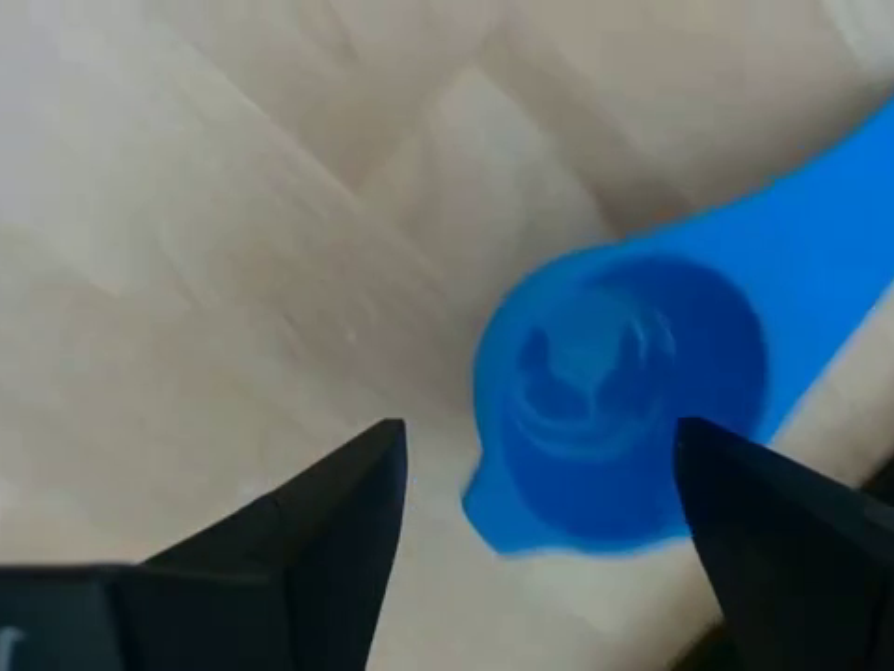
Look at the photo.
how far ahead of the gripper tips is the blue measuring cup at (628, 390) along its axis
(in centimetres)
2.9 centimeters

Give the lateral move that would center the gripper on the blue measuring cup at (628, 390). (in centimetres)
Right by 2.3 centimeters

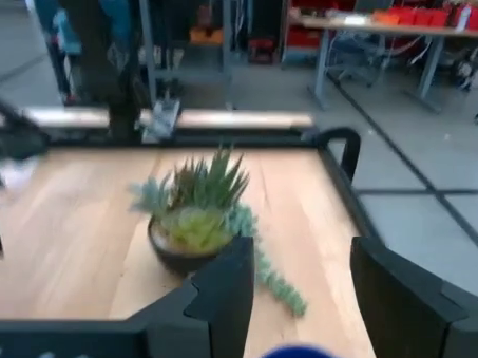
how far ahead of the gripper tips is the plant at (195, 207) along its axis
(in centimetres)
24.1 centimeters

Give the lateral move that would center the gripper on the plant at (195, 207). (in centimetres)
Left by 9.0 centimeters

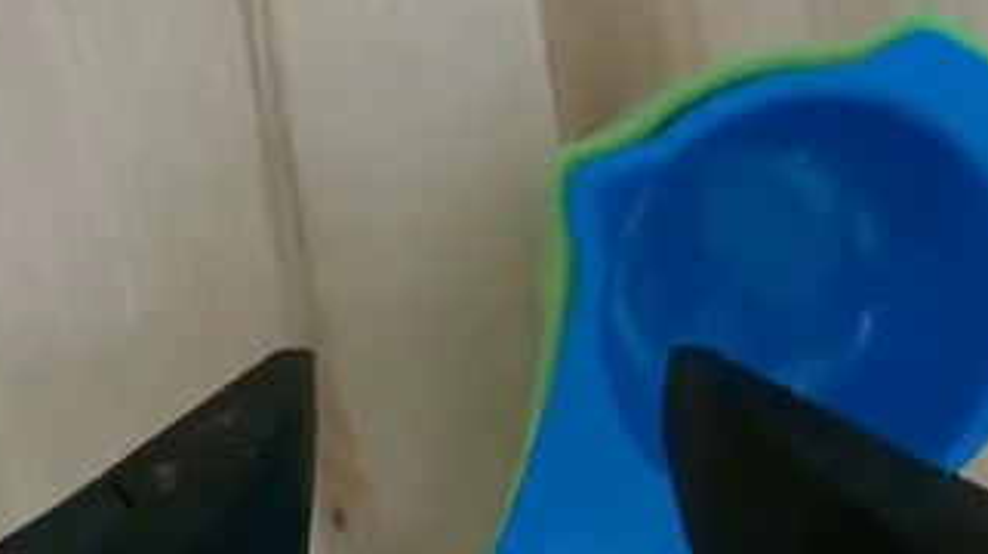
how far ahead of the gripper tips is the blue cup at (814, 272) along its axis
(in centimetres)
3.6 centimeters

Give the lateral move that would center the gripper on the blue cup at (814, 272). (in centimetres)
Right by 4.8 centimeters

